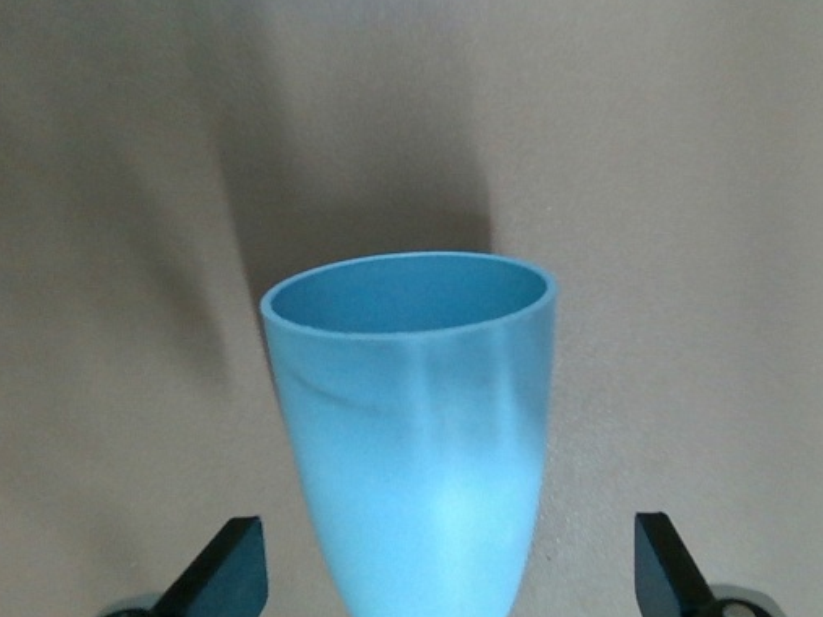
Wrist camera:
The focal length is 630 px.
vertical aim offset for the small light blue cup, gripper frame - Up 4.9 cm
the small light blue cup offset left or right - Left 0.7 cm
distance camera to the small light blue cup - 13.4 cm
